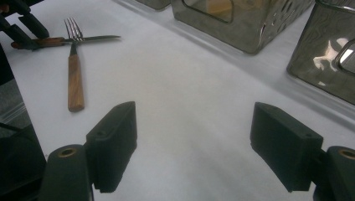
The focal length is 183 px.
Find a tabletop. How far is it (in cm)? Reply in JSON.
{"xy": [188, 84], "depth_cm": 20.9}
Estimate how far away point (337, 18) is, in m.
0.13
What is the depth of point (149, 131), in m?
0.18
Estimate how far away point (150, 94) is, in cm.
21.0
